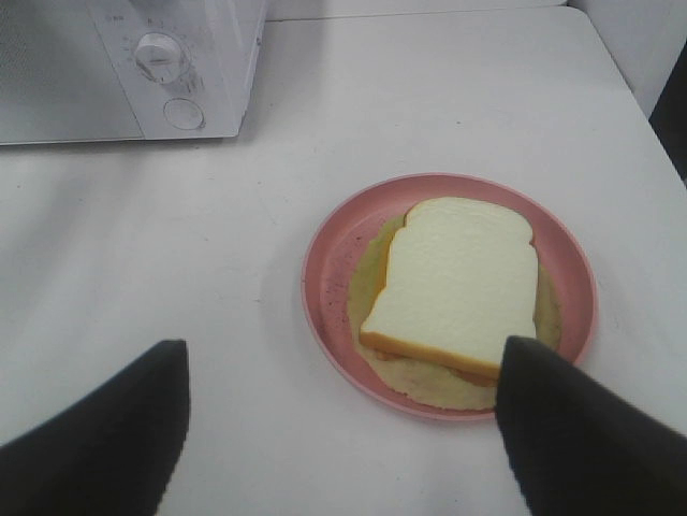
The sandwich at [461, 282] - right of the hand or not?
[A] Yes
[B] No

A

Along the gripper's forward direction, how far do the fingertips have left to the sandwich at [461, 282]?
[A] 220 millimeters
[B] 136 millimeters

A

